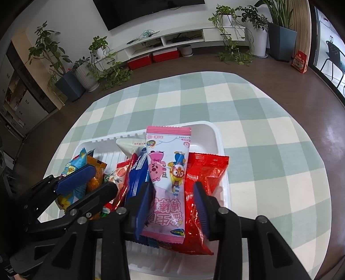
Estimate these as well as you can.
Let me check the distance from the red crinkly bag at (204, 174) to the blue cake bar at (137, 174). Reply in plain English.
The 3D distance between the red crinkly bag at (204, 174) and the blue cake bar at (137, 174) comes to 7.2 cm.
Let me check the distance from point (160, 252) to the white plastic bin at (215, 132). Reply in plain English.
The 3D distance between point (160, 252) and the white plastic bin at (215, 132) comes to 16.8 cm.
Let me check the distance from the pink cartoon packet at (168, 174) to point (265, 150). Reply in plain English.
The 3D distance between the pink cartoon packet at (168, 174) and point (265, 150) comes to 14.9 cm.
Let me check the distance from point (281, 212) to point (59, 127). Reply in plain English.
The 3D distance between point (281, 212) and point (59, 127) comes to 240.0 cm.
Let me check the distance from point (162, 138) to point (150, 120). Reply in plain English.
The 3D distance between point (162, 138) and point (150, 120) comes to 13.9 cm.
